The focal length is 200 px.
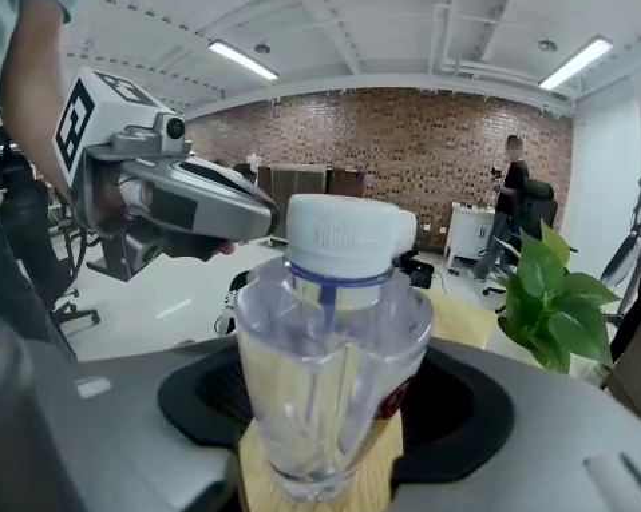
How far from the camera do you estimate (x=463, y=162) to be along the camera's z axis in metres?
2.29

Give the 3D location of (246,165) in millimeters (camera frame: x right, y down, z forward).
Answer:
(-1224, -1474, 3054)

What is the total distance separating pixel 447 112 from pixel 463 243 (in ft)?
6.19

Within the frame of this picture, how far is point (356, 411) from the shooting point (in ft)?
0.21

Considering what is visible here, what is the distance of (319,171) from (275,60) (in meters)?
2.45

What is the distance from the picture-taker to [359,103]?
2.63 m

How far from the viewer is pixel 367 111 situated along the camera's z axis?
2.62 metres

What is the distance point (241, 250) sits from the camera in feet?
8.35

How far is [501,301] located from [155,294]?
320.4 centimetres

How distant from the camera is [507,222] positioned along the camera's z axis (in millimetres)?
1602

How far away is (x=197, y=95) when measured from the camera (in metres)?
3.57

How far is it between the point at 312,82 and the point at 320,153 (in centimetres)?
129.1

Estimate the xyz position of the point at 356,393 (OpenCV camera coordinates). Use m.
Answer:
(0.012, 0.048, 0.064)

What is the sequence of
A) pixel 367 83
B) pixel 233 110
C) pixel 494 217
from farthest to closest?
pixel 233 110
pixel 367 83
pixel 494 217

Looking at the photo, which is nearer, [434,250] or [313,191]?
[313,191]

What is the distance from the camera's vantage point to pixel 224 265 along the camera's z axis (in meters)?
2.13

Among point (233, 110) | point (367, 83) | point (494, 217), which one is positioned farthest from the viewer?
point (233, 110)

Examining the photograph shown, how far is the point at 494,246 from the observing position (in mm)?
1839

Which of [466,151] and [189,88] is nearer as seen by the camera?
[466,151]

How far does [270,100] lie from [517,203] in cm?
417.1

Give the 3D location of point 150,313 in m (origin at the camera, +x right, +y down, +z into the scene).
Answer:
(-1.284, 0.452, 1.282)

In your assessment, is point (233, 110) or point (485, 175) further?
point (233, 110)

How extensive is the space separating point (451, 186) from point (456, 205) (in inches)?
11.83
